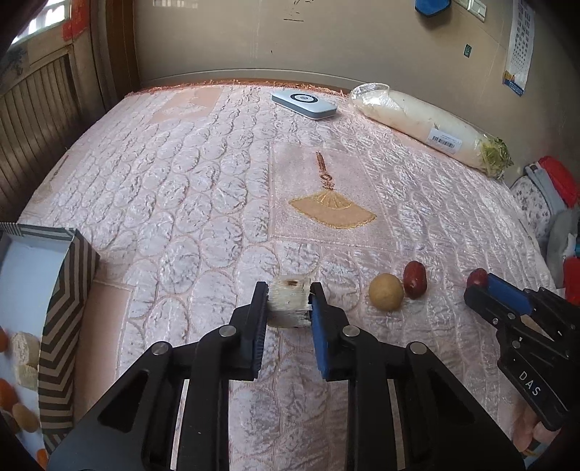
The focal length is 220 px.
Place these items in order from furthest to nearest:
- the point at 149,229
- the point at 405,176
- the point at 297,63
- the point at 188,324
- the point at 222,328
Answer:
1. the point at 297,63
2. the point at 405,176
3. the point at 149,229
4. the point at 188,324
5. the point at 222,328

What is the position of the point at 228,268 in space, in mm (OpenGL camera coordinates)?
(-38, -21, -144)

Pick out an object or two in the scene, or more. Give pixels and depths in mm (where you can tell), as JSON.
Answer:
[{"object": "striped box", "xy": [61, 301]}, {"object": "tan round fruit", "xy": [386, 291], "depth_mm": 126}, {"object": "red date", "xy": [415, 279], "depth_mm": 137}, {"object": "pink bedspread", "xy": [202, 174], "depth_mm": 194}]

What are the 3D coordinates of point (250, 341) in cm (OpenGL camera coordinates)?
(-1.3, -3.9, -7.6)

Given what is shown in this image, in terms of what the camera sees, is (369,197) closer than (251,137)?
Yes

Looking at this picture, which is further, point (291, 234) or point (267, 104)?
point (267, 104)

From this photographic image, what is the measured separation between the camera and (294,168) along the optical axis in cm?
21.2

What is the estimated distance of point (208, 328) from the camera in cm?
11.9

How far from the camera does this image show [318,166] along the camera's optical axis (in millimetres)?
218

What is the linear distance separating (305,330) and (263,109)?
29.7 cm

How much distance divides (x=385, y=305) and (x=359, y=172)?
148 millimetres

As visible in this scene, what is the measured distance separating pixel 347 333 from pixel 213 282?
92mm

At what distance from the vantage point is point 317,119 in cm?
28.5

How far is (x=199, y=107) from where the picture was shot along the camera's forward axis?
283 mm

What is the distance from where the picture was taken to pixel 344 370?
0.216ft

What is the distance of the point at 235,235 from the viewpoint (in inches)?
6.26

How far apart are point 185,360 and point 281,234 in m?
0.113

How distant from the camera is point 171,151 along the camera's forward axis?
0.213 meters
